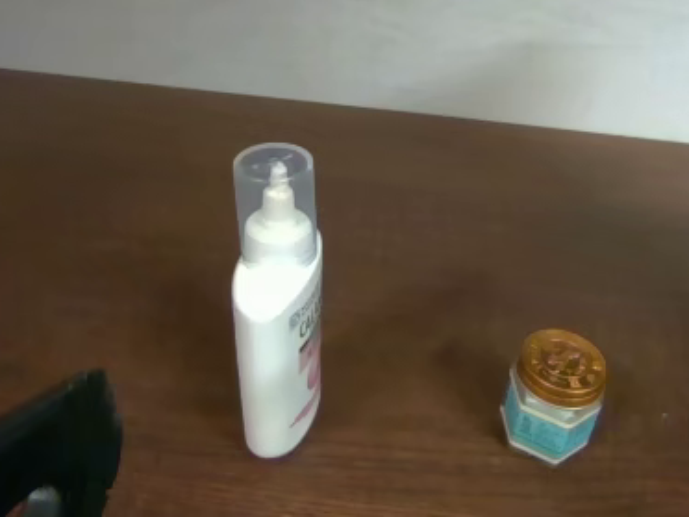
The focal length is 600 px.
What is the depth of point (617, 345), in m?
0.357
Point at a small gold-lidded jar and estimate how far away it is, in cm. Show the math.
Pixel: (551, 406)
Edge pixels: (531, 452), (576, 336)
Span in the image = sqrt((576 - 531)^2 + (452 - 336)^2) = 124 px
True span ≈ 5.8 cm
Distance = focal length * true span / span in the image = 600 * 5.8 / 124 = 28.1 cm
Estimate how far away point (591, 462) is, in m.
0.285
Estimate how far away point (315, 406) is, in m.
0.281
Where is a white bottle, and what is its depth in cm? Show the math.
Pixel: (278, 267)
Edge pixels: (234, 301), (319, 301)
Span in the image = 319 - 234 = 85 px
True span ≈ 3.4 cm
Distance = focal length * true span / span in the image = 600 * 3.4 / 85 = 24.0 cm
